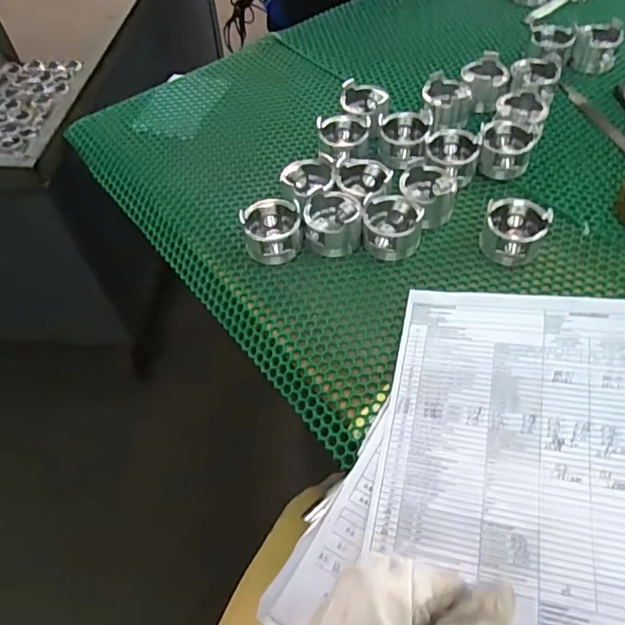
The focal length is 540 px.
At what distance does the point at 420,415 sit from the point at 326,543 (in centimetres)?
13.4

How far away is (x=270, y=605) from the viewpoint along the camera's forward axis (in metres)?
0.40

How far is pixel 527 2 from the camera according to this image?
0.91 metres

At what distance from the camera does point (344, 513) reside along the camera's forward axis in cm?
43.2

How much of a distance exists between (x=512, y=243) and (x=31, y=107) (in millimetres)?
1553

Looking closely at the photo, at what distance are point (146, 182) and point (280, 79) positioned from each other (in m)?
0.28

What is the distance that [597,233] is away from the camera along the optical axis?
0.60 m

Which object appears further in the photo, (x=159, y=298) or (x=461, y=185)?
(x=159, y=298)

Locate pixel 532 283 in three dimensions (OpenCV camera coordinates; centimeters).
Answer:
(23.3, -3.0, 56.9)

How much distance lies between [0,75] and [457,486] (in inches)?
74.45

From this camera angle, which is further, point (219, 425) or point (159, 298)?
point (159, 298)

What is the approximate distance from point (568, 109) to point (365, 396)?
517 millimetres

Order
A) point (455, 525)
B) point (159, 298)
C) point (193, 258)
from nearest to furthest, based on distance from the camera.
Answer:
point (455, 525) → point (193, 258) → point (159, 298)

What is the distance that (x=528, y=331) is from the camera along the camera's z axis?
48.9 cm

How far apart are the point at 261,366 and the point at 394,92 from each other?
475 millimetres

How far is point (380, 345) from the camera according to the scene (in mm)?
533

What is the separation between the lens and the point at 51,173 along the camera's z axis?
0.76 metres

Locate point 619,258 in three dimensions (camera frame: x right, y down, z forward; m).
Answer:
(0.330, -0.058, 0.576)

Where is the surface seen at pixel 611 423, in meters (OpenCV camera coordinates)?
(0.242, 0.090, 0.435)

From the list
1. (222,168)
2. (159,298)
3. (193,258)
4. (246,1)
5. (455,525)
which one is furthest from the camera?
(246,1)

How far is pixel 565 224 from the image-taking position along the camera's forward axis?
0.61m

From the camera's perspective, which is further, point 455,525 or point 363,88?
point 363,88

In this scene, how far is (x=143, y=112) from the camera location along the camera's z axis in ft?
2.58
